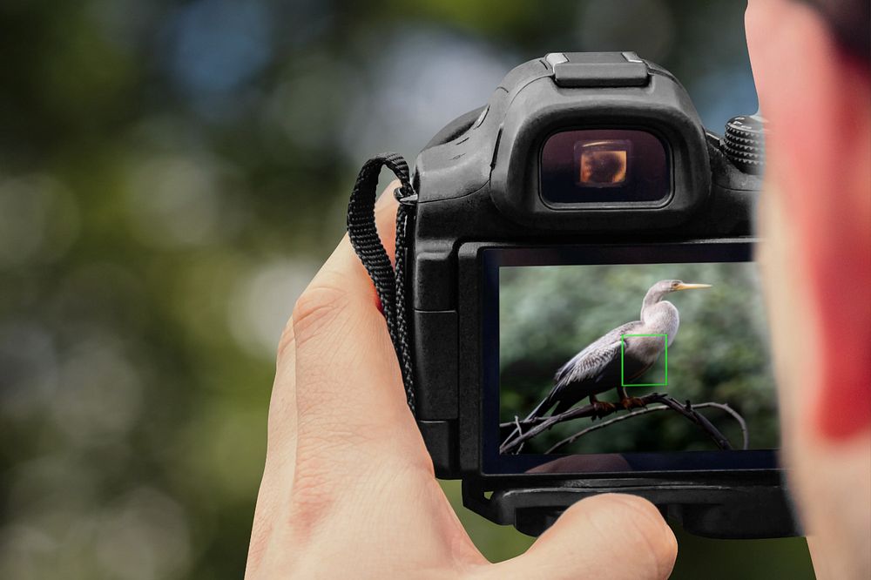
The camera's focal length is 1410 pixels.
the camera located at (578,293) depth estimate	28.9 cm
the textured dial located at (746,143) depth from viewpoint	29.3 cm
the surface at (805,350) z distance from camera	27.9 cm
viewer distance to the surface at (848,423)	26.9 cm
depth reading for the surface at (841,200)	26.8 cm
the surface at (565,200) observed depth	29.1 cm
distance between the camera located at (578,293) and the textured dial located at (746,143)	4.7 cm
